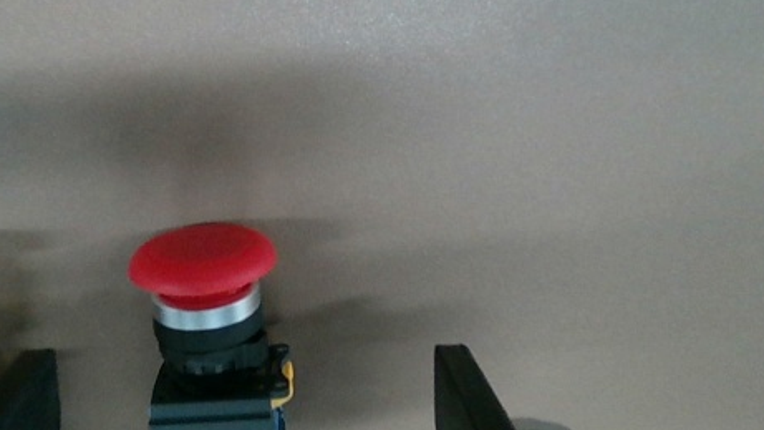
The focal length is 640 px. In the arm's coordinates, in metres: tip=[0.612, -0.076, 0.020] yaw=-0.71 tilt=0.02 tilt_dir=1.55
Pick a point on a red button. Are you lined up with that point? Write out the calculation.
Red button: pixel (206, 264)
Spot straight below the gripper: (248, 347)
Gap right in the picture ≈ -0.011 m
Gap up in the picture ≈ 0.024 m
Picture right, in the arm's axes = (cos(yaw), sin(yaw)) = (cos(-0.71), sin(-0.71)) = (0.758, -0.652)
Picture up, in the arm's axes = (-sin(yaw), cos(yaw)) = (0.652, 0.758)
Move = gap right × picture right + gap up × picture up = -0.011 × (0.758, -0.652) + 0.024 × (0.652, 0.758) = (0.007, 0.025) m
New position = tip + move = (0.612, -0.076) + (0.007, 0.025) = (0.619, -0.051) m
Distance to move = √(0.007² + 0.025²) = 0.026 m
Lined up (within 0.02 m)? 0.026 ≥ 0.02, so no
